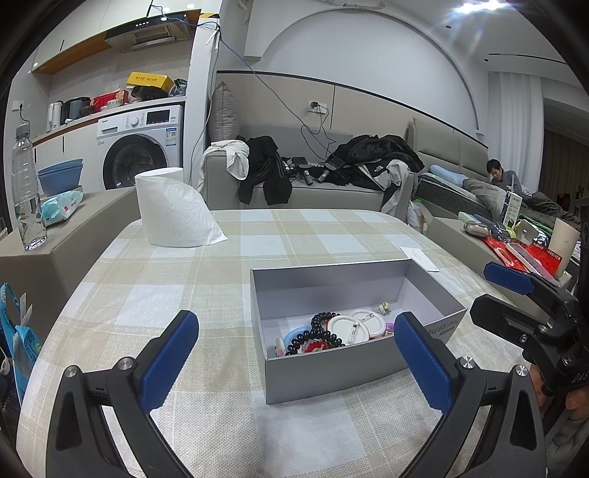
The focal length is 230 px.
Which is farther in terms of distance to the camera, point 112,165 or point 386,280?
point 112,165

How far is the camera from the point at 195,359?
165 millimetres

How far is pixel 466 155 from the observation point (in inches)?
81.93

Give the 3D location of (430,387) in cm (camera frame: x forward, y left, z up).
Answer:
(6.1, -5.0, -5.4)

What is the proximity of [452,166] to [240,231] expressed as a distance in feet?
8.60

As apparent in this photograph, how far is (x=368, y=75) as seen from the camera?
1.67 meters

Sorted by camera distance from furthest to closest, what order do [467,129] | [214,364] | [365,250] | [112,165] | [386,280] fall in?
[467,129] → [112,165] → [365,250] → [386,280] → [214,364]

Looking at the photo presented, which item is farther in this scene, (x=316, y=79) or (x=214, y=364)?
(x=316, y=79)

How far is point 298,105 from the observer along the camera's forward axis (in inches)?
65.55

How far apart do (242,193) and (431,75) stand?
98.54 inches

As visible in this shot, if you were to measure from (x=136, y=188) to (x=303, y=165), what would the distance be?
1090mm

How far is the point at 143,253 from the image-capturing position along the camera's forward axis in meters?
0.31

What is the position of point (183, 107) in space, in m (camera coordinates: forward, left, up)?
(1.074, 0.648, 0.782)

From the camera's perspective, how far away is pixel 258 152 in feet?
4.26

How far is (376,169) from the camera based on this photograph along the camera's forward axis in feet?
4.58

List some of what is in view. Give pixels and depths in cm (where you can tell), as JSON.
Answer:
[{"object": "box", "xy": [332, 372], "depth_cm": 13.4}, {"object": "checked tablecloth", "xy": [205, 287], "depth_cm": 26.1}, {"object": "paper roll", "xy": [171, 208], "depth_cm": 32.5}, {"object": "black bead bracelet", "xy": [321, 333]}]

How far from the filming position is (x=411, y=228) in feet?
1.73

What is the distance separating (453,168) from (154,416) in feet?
9.44
